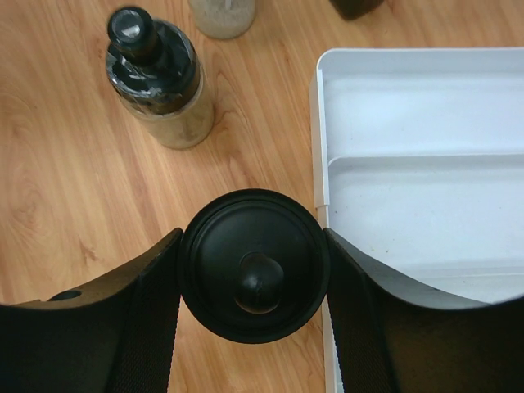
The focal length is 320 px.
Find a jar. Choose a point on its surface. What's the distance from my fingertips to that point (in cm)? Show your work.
Where the fingertips would meet: pixel (256, 238), depth ≈ 14.9 cm
Jar: pixel (223, 20), depth ≈ 28.6 cm
Forward = object depth - fingertip depth = 28.6 - 14.9 = 13.7 cm
Right of the fingertips ≈ -3.1 cm
Down from the fingertips ≈ -17.9 cm
Straight-line distance = √(forward² + right² + down²) = √(13.7² + (-3.1)² + (-17.9)²) = 22.8 cm
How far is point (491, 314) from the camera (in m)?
0.043
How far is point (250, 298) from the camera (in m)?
0.097
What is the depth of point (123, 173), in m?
0.298
